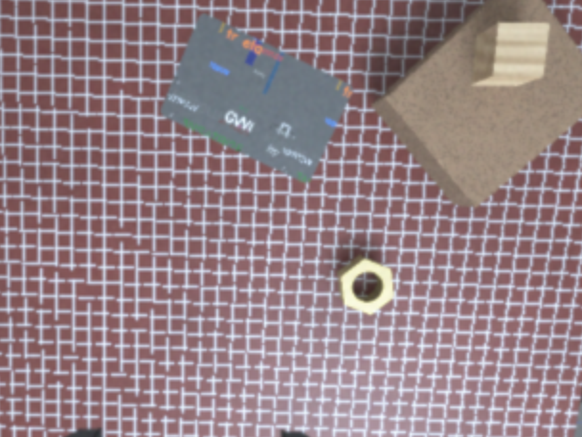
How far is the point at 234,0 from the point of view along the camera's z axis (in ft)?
0.890

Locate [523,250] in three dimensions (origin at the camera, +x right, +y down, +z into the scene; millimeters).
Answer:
(124, 19, 295)

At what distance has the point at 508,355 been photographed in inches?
11.78

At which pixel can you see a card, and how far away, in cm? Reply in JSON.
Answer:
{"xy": [255, 98], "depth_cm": 27.5}

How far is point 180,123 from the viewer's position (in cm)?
27.2

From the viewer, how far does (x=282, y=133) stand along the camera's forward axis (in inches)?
10.92

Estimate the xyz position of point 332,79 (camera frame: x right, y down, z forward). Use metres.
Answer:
(0.019, -0.069, 0.278)

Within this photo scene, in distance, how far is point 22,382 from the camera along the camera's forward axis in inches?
10.80

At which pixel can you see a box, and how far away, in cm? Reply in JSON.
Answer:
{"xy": [489, 117], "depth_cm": 25.8}

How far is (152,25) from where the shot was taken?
0.268 meters

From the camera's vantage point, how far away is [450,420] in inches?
11.79

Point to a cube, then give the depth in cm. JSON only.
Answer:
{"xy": [510, 54], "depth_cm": 23.5}

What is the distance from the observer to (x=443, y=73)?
0.255 meters

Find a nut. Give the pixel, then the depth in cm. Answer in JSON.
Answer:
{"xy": [378, 292], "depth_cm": 28.2}
